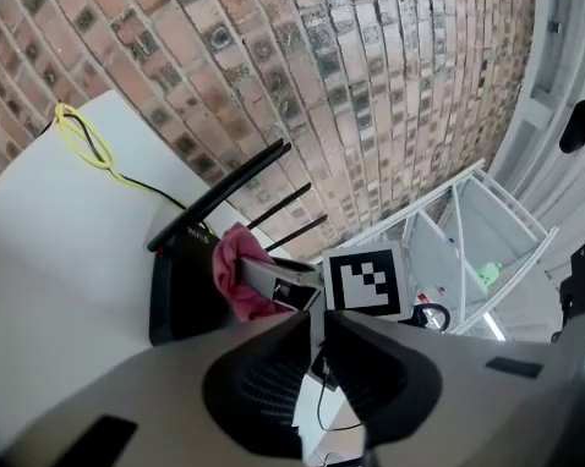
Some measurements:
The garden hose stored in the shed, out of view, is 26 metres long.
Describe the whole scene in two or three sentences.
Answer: A black device with long antennas sits on a white surface in front of a brick wall, with a crumpled pink cloth beside it. Dark gripper fingers reach in from the bottom of the view, near a black-and-white square marker. A white-framed structure stands further back on the right.
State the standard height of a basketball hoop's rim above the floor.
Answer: A standard basketball rim is 10 feet, or about 3.05 metres, above the floor.
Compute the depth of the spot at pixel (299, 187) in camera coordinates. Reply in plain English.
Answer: Measured from the camera, the spot at pixel (299, 187) is 57.1 cm away.
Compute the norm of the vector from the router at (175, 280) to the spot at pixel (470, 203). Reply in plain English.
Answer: The router at (175, 280) and the spot at pixel (470, 203) are 144.9 cm apart.
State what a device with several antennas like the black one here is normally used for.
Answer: It is normally used to provide a wireless internet connection.
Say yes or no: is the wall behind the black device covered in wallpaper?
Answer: No, it is brick.
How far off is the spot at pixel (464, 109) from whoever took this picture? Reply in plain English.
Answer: From the lens, the spot at pixel (464, 109) is about 46.4 cm away.
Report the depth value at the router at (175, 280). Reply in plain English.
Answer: The distance from the camera to the router at (175, 280) comes out to 19.5 cm.
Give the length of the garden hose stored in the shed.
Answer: 26 metres
